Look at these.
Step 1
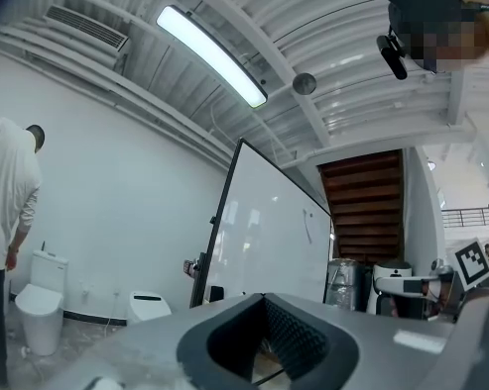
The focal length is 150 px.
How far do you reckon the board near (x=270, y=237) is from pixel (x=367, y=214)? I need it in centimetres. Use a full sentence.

The segment joining the board near (x=270, y=237) and pixel (x=367, y=214) has a length of 235 centimetres.

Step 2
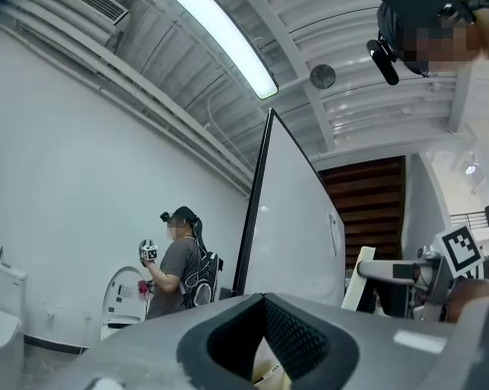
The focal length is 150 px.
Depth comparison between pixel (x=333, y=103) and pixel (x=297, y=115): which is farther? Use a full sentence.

Checking pixel (x=333, y=103) against pixel (x=297, y=115), the farther from the camera turns out to be pixel (x=297, y=115).

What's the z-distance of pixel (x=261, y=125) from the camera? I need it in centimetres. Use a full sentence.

Looking through the camera, pixel (x=261, y=125) is about 185 centimetres away.

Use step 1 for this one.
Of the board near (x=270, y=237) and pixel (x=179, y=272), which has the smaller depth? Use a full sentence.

Checking the board near (x=270, y=237) against pixel (x=179, y=272), the one with less depth is the board near (x=270, y=237).

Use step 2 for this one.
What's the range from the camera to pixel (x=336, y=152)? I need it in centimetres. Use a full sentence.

The picture puts pixel (x=336, y=152) at a depth of 158 centimetres.

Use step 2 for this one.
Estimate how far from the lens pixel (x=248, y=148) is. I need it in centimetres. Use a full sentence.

From the lens, pixel (x=248, y=148) is about 221 centimetres away.

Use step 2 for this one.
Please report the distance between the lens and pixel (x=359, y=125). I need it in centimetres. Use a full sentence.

In camera coordinates, pixel (x=359, y=125) has a depth of 142 centimetres.

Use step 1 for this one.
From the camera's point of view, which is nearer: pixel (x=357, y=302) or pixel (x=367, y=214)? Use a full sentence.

Comparing how far pixel (x=357, y=302) and pixel (x=367, y=214) are from the camera, the nearer is pixel (x=357, y=302).

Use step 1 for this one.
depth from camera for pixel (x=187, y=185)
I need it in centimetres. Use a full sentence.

The estimated depth of pixel (x=187, y=185) from the camera is 215 centimetres.

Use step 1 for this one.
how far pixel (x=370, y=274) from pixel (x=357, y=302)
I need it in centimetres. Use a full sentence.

The vector from pixel (x=370, y=274) to pixel (x=357, y=302) has a length of 63 centimetres.

